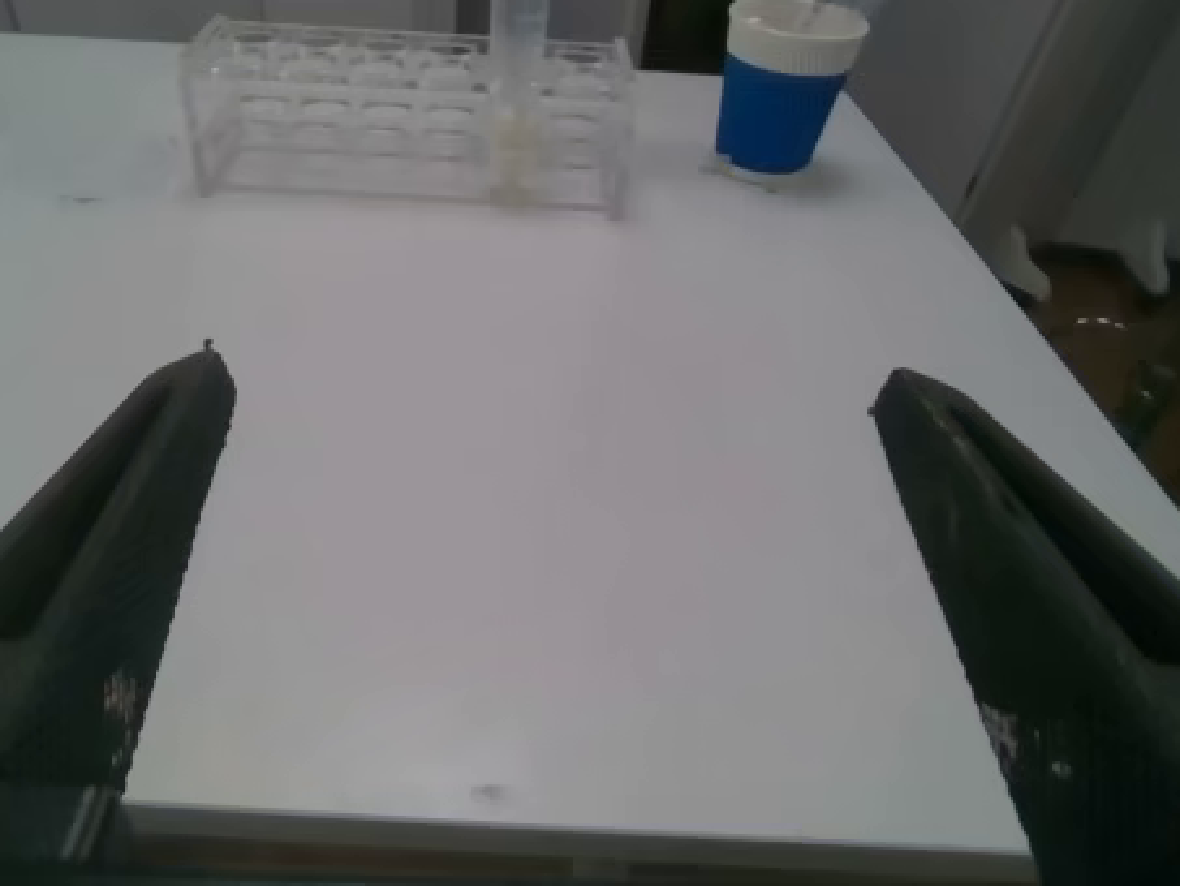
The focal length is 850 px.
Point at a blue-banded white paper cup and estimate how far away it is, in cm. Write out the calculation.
Position in the image: (793, 35)
Opposite edges: (725, 81), (836, 93)
Size in the image = √((836 − 725)² + (93 − 81)²) = 112 px
Actual size ≈ 6.2 cm
Distance from the camera = focal length × actual size / size in the image = 850 × 6.2 / 112 = 47.1 cm
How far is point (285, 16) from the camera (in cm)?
129.0
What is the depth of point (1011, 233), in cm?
169.3
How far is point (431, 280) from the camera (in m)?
0.419
